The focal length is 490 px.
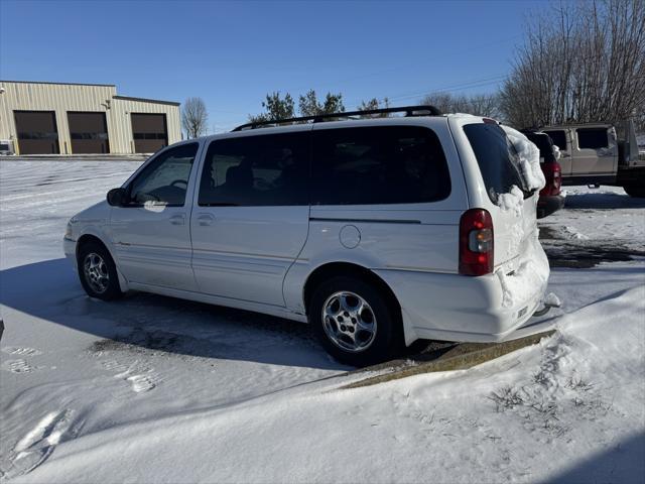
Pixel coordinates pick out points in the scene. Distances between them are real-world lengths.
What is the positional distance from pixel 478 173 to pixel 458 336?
43.0 inches

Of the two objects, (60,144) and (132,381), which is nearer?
(132,381)

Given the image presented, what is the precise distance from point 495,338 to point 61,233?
9588mm

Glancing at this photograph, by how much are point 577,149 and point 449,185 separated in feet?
35.0

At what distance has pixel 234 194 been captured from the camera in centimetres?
423

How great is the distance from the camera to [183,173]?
4711mm

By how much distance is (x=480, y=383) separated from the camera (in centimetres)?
330

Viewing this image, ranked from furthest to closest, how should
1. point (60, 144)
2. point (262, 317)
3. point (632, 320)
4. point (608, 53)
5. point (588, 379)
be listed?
point (60, 144) → point (608, 53) → point (262, 317) → point (632, 320) → point (588, 379)

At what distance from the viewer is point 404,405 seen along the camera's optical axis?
304 centimetres

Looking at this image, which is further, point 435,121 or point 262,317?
point 262,317

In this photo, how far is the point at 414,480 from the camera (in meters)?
2.38

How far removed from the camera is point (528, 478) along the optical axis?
2.39 metres

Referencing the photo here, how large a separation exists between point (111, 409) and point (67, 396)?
44 cm

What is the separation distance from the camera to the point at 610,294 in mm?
4855

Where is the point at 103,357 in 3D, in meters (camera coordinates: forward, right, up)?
(4.06, -1.82, -0.96)

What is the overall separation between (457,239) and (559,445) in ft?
4.21

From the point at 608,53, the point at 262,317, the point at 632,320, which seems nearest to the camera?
the point at 632,320

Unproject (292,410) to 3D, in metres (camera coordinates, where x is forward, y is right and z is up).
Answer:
(2.99, -0.18, -1.03)

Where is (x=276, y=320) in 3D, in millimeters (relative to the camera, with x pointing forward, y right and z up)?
(4867, -456, -776)

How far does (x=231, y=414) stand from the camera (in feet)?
9.64

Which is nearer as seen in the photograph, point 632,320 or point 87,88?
point 632,320

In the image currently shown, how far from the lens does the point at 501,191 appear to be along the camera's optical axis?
11.1ft

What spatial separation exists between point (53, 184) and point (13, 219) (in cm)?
812
